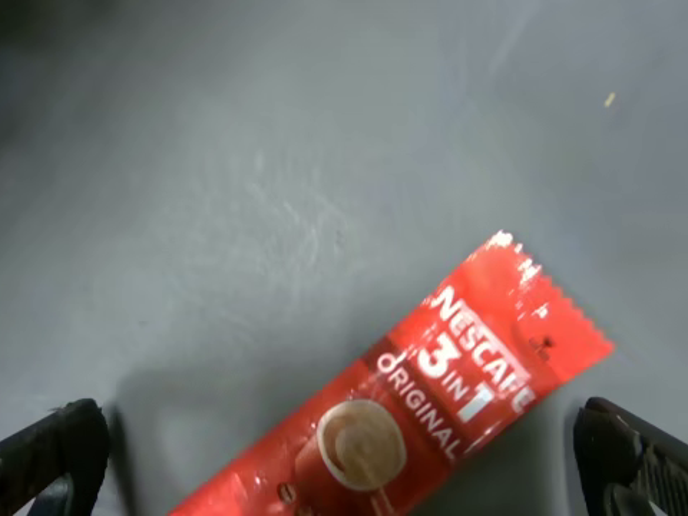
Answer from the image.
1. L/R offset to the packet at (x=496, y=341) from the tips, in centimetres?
3.2cm right
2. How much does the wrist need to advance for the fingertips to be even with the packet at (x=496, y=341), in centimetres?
approximately 0.9cm
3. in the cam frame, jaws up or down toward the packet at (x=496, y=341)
up
